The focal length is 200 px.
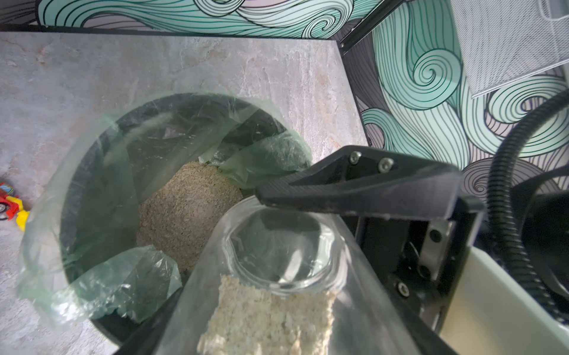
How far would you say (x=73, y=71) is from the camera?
313 millimetres

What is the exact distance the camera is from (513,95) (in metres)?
0.450

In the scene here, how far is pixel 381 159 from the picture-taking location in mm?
104

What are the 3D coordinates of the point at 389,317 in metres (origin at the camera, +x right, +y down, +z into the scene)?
(0.044, 0.051, 0.079)

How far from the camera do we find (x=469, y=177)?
558 mm

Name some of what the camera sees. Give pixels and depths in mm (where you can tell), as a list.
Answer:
- tilted jar [276, 246]
- liner [92, 153]: 125 mm

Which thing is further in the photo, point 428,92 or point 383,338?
point 428,92

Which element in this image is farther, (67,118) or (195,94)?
(67,118)

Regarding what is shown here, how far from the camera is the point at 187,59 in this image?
15.89 inches

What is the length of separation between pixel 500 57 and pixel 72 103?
2.534 feet

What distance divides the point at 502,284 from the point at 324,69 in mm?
630

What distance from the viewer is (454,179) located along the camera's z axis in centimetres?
8.5

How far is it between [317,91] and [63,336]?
26.57 inches

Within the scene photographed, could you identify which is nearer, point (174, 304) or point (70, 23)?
point (174, 304)

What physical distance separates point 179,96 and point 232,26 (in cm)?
40.7

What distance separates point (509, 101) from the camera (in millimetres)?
458

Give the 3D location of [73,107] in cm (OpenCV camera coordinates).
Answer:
(-32.1, -10.8, 30.8)

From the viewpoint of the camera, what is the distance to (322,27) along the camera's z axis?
576 millimetres
